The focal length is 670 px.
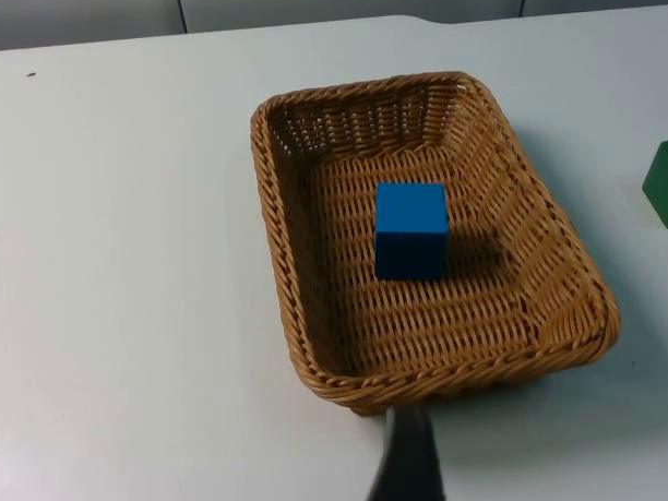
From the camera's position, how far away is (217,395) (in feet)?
1.49

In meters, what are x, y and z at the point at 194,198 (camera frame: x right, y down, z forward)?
(-0.121, -0.046, 0.586)

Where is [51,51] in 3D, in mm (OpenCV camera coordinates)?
(-313, -221, 756)

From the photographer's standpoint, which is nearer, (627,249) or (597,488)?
(597,488)

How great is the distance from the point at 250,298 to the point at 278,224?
73mm

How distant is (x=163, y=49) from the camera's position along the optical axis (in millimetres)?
750

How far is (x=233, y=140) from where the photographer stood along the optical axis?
639 millimetres

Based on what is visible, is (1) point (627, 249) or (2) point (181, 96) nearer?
(1) point (627, 249)

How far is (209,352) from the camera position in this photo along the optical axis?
18.80 inches

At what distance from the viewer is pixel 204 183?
59.9 cm

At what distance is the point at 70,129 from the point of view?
660 millimetres

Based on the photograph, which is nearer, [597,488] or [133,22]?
[597,488]

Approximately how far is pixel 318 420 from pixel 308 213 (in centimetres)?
18.1

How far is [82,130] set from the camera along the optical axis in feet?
2.16

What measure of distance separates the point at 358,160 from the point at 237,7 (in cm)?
33.3

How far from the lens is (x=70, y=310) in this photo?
509mm

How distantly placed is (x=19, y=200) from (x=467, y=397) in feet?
1.37

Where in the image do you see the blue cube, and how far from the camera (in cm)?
(409, 228), 45.9 cm
